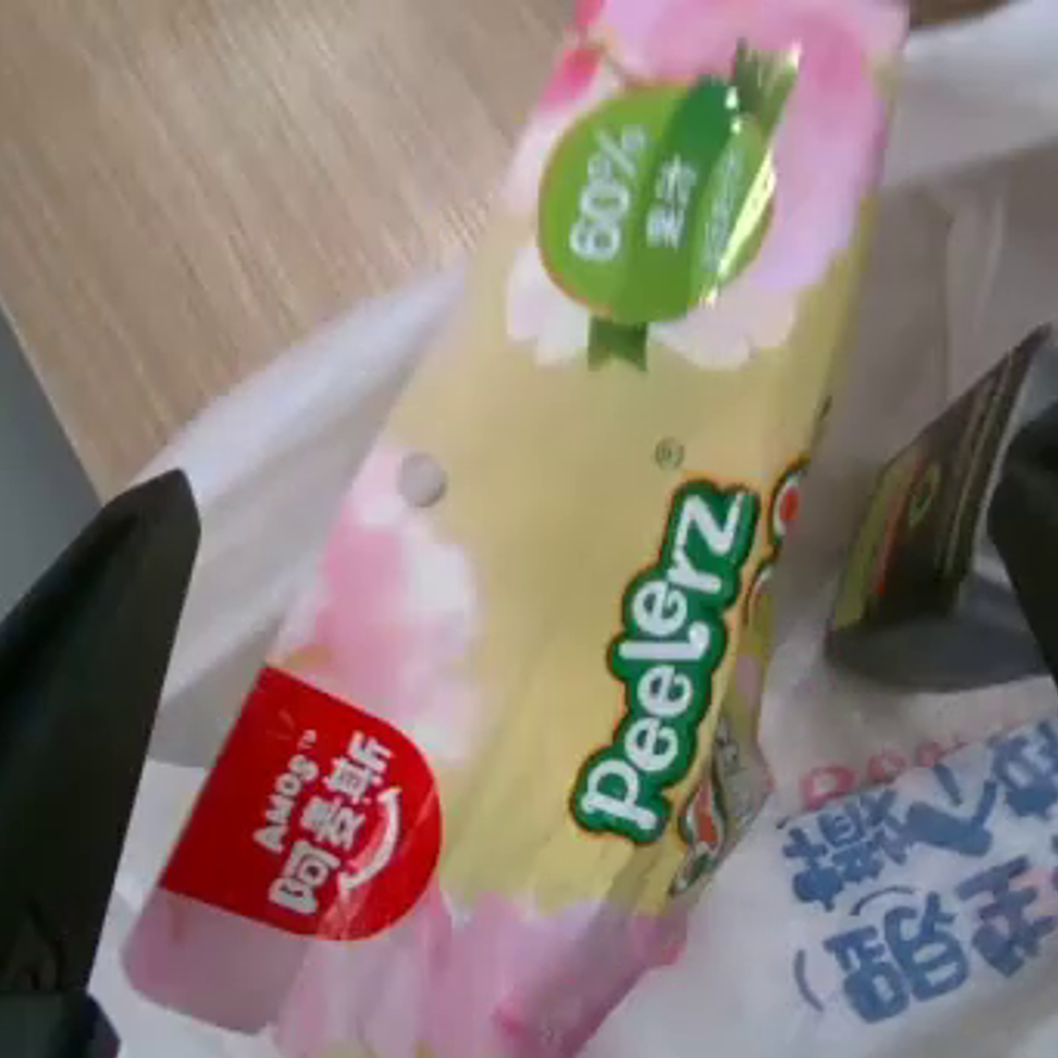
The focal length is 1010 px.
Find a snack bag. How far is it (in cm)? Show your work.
Position in the image: (490, 784)
Opposite edges: (381, 433), (765, 619)
Size in pixels = √((765 − 381)² + (619 − 433)²) = 427 px
Real size ≈ 5.5 cm
Depth = focal length × real size / size in pixels = 1010 × 5.5 / 427 = 13.0 cm
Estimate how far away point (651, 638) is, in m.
0.125
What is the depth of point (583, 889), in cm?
12.5
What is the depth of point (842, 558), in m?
0.279
